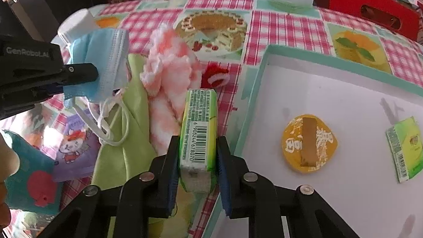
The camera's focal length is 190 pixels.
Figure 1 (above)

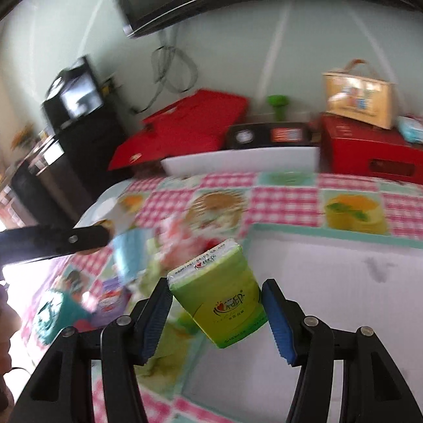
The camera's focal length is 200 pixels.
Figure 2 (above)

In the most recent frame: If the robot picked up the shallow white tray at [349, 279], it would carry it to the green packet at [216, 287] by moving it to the left in the frame.
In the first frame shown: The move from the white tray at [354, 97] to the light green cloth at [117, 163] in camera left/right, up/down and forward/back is 10 inches to the left, 2 inches down and 1 inch back.
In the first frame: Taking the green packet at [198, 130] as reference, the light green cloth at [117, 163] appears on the left side in the photo.
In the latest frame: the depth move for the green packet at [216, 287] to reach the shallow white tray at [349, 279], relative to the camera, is farther
